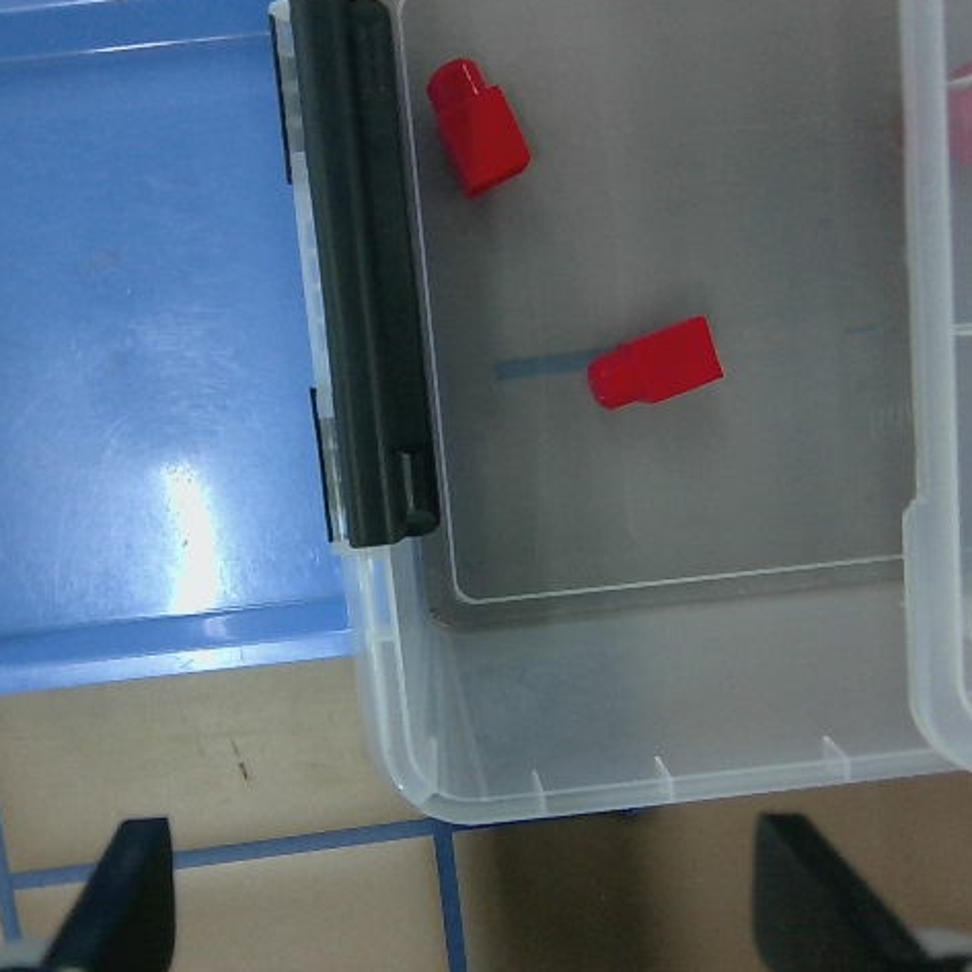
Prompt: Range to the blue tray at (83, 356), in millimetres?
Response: 478 millimetres

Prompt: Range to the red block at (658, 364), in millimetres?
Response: 447 millimetres

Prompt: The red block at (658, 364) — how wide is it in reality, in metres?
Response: 0.031 metres

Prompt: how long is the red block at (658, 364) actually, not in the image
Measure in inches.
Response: 2.3 inches

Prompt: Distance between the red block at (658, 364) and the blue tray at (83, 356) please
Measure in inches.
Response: 11.1 inches

